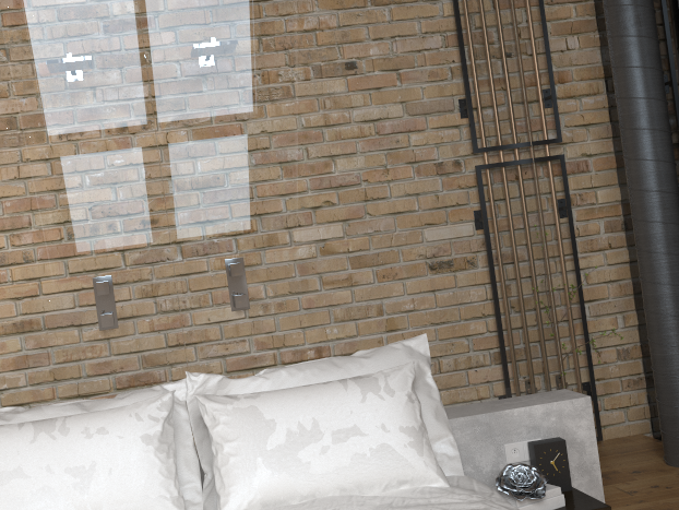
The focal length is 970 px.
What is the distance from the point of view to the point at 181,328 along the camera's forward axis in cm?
347

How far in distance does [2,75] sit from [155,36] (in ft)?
1.85

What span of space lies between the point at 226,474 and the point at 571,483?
1281mm

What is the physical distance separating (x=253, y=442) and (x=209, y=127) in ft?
3.93

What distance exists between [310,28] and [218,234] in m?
0.83

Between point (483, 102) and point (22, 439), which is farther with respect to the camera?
point (483, 102)

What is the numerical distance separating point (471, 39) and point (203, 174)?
44.9 inches

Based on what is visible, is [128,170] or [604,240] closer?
[128,170]

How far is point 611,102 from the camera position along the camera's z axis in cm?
494

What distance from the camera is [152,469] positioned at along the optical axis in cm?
286

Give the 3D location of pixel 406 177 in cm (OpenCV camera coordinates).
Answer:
(25, -29, 366)

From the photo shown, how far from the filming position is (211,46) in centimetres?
351

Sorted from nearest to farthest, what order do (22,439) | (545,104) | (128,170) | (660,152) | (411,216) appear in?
(22,439), (128,170), (411,216), (660,152), (545,104)

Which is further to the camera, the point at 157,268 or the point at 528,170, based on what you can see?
the point at 528,170

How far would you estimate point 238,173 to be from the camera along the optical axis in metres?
3.52

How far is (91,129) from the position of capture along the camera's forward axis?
134 inches

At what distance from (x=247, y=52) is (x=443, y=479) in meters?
1.66

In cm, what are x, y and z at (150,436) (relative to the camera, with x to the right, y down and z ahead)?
(-58, 55, 291)

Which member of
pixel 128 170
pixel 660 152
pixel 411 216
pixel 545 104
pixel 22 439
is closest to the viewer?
pixel 22 439

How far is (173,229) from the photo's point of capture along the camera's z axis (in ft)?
11.4

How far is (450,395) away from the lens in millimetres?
3688

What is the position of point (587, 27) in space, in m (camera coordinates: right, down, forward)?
(1.24, -1.14, 4.96)

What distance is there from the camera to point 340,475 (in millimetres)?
2932
